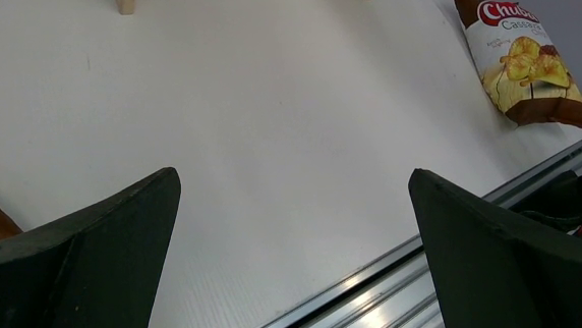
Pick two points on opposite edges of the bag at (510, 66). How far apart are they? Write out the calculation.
True span ≈ 12.9 cm
Opposite edges: (482, 83), (551, 44)
Apparent span = √((551 − 482)² + (83 − 44)²) = 79 px
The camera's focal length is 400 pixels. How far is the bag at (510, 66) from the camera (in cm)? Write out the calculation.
Depth = focal length × true span / apparent span = 400 × 12.9 / 79 = 65.3 cm
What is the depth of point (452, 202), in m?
0.112
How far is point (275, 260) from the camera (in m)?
0.401
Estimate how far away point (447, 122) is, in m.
0.598
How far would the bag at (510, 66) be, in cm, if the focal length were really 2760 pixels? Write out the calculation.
Depth = focal length × true span / apparent span = 2760 × 12.9 / 79 = 450.7 cm
